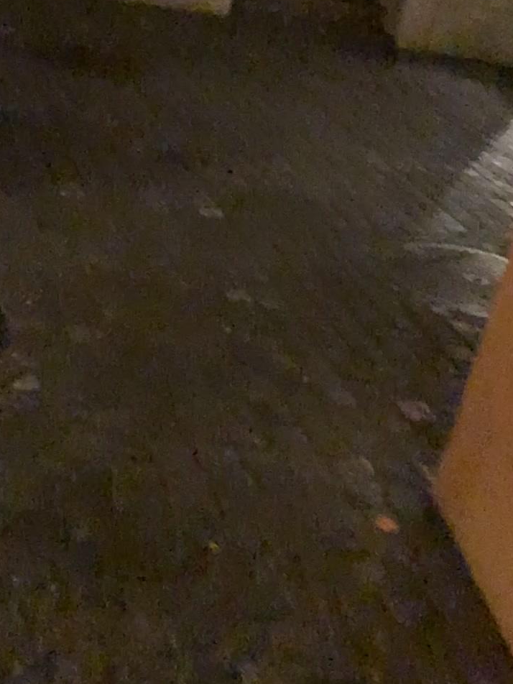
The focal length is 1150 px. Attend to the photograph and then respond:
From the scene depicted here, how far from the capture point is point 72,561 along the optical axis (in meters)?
2.16

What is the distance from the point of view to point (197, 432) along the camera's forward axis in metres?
2.67

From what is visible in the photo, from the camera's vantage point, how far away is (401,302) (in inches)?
145

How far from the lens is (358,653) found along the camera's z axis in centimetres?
210

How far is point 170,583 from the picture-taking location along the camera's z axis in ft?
7.11

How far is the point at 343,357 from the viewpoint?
3214 millimetres

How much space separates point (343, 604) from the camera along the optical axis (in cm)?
221

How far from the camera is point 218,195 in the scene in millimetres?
4342
